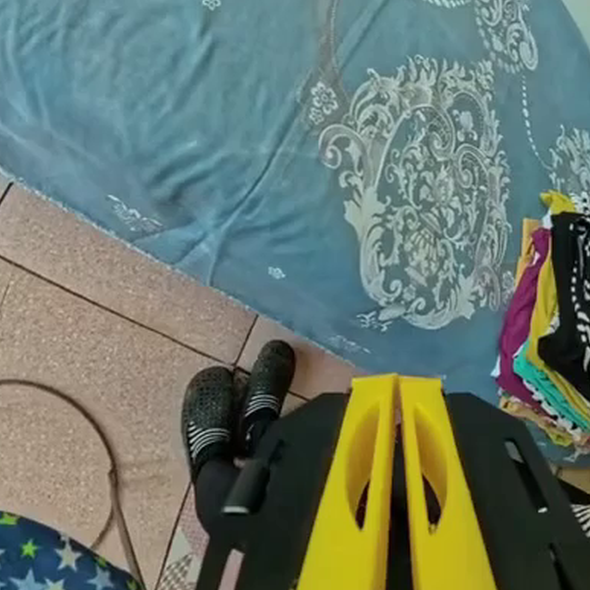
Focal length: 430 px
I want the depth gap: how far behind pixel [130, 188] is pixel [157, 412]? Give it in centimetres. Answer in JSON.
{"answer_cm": 40.1}

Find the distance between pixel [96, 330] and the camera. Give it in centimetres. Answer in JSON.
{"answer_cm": 77.2}

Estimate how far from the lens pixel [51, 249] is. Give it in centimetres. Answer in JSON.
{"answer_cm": 73.2}

